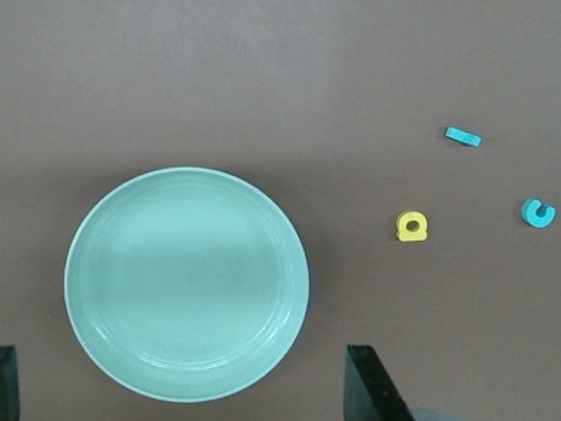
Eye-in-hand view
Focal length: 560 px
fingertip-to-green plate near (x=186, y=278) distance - 30.7 cm
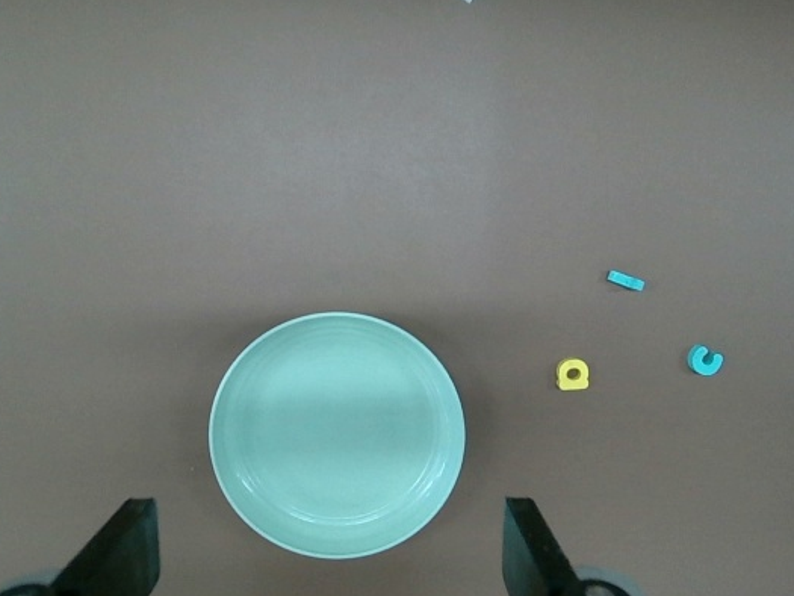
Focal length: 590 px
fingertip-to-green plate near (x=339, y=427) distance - 31.2 cm
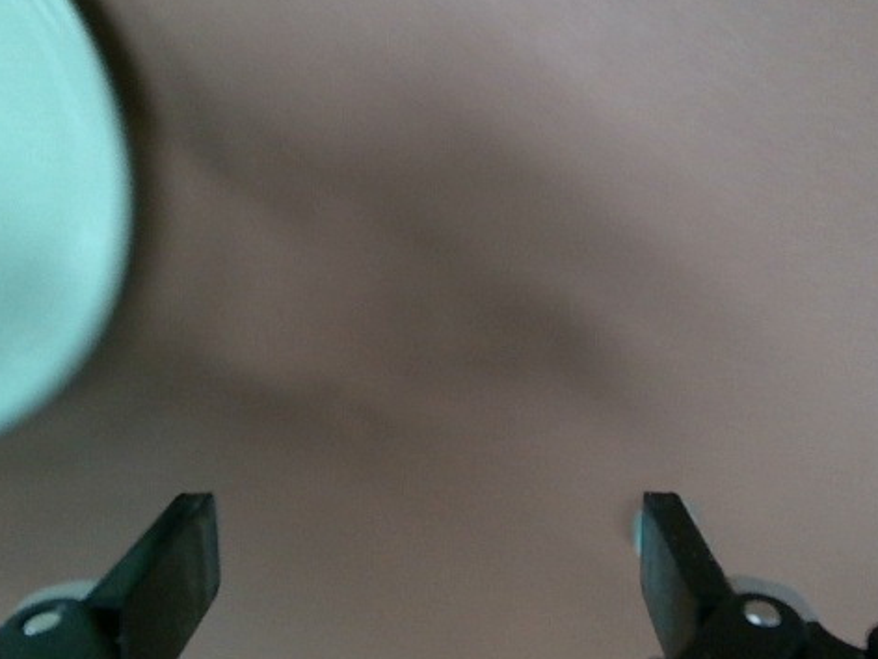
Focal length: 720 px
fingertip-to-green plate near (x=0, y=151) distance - 17.6 cm
